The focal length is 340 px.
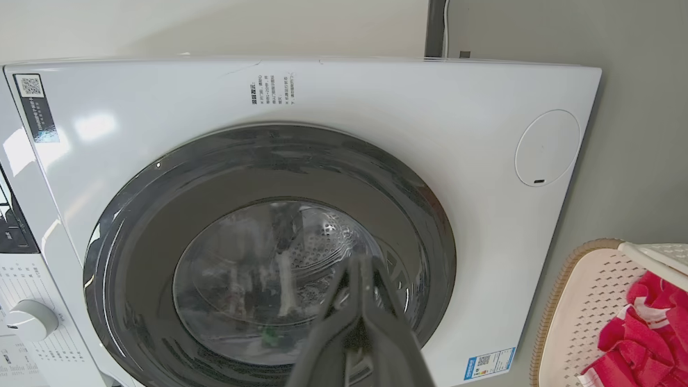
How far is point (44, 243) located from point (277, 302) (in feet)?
1.017

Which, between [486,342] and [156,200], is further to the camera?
[486,342]

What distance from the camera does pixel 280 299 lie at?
1.711 feet

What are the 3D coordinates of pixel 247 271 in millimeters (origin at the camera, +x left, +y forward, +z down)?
(140, 494, 113)

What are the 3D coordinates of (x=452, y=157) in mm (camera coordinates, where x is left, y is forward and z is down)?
(-138, 441, -46)

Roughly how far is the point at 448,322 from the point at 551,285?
0.181 meters

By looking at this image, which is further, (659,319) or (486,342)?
(486,342)

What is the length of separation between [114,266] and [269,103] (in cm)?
26.5

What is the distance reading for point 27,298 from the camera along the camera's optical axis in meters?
0.467

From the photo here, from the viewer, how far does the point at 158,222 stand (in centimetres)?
40.1

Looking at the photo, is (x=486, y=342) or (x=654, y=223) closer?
(x=654, y=223)

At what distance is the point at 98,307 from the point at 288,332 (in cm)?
26.2

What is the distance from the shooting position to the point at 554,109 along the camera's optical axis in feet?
1.432

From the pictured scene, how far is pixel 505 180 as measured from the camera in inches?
18.05

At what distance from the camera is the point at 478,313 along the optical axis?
532 mm

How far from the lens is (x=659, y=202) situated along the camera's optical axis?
1.255ft

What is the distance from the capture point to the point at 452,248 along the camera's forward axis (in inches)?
17.91

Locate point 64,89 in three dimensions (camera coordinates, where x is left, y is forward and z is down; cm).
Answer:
(29.4, 38.0, -10.9)

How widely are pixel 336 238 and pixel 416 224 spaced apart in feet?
0.399

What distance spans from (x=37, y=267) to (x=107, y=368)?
0.639ft

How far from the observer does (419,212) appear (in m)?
0.434
